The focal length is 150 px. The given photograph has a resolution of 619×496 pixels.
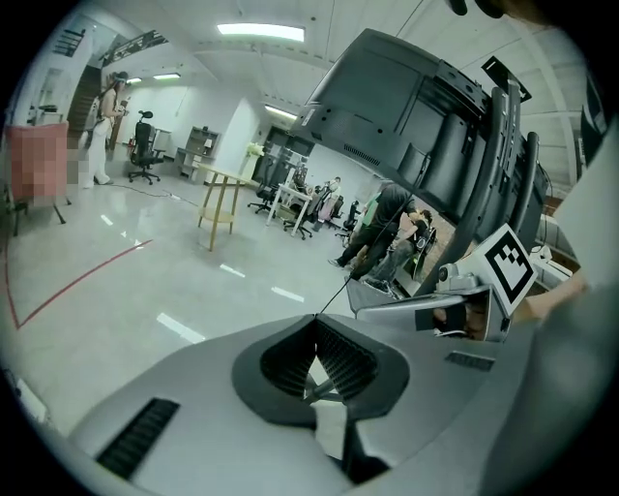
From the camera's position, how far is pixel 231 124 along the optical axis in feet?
8.69

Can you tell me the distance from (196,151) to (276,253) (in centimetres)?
335.3

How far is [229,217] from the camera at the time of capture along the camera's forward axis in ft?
4.69

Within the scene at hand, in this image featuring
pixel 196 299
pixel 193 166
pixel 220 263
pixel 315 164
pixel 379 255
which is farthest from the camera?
pixel 315 164

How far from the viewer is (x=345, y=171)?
4285 mm

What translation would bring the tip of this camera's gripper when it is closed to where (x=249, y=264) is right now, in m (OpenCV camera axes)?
(-0.616, 0.147, 1.257)

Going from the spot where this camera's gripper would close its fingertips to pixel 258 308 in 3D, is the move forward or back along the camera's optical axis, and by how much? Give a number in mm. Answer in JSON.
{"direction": "forward", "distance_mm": 866}

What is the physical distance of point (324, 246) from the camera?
3.02m

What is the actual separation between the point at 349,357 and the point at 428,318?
0.280 ft

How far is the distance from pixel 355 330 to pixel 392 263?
2.51 metres

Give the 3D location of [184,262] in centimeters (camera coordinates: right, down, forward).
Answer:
(-101.9, 14.1, 95.9)

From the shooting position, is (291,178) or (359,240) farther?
(291,178)

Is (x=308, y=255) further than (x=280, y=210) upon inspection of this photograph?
No

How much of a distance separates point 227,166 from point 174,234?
10.576ft

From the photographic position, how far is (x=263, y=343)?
0.204ft

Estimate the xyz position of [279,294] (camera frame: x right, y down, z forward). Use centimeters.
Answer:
(-27.4, 43.3, 120.2)

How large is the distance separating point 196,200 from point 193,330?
7.725 feet

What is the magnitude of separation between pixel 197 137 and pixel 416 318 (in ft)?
14.89

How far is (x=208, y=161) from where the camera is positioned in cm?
277.4

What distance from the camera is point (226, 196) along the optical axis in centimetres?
311.0

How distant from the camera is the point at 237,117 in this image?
266.5 cm

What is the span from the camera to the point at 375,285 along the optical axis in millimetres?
2086

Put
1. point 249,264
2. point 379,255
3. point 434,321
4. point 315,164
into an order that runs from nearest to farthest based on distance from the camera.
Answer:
1. point 434,321
2. point 249,264
3. point 379,255
4. point 315,164

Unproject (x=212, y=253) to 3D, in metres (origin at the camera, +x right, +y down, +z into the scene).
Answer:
(-0.937, 0.084, 1.237)

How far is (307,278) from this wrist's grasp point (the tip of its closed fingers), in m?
1.57

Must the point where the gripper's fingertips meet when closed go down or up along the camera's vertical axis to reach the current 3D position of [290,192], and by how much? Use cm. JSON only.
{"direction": "up", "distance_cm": 91.5}

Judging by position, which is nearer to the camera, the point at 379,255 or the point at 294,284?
the point at 294,284
